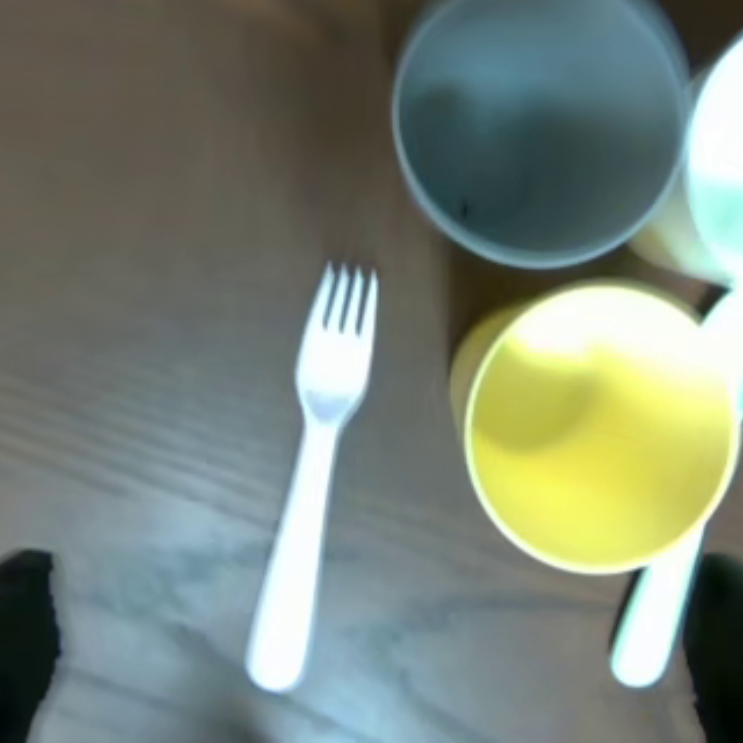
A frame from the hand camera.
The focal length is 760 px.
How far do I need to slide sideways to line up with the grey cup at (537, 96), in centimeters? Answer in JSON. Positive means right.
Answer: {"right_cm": 6.1}
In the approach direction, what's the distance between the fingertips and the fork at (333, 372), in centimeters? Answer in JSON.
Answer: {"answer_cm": 16.9}
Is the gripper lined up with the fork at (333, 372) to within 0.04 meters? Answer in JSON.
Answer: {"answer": false}
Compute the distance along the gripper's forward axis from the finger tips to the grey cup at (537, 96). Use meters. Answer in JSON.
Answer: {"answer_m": 0.196}
